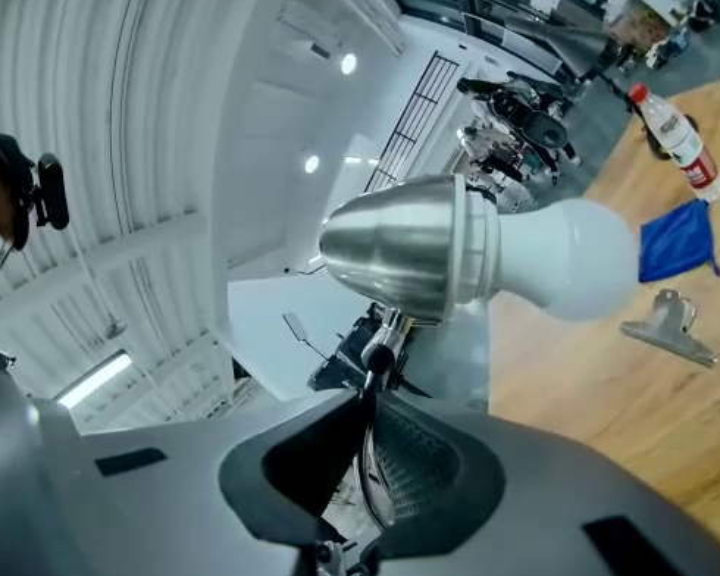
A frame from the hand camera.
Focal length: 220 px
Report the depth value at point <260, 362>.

271.9cm

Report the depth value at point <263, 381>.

263.6cm

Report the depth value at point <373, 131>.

483.9cm

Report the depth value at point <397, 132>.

469.7cm

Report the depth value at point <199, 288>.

229.5cm

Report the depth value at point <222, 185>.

154.9cm

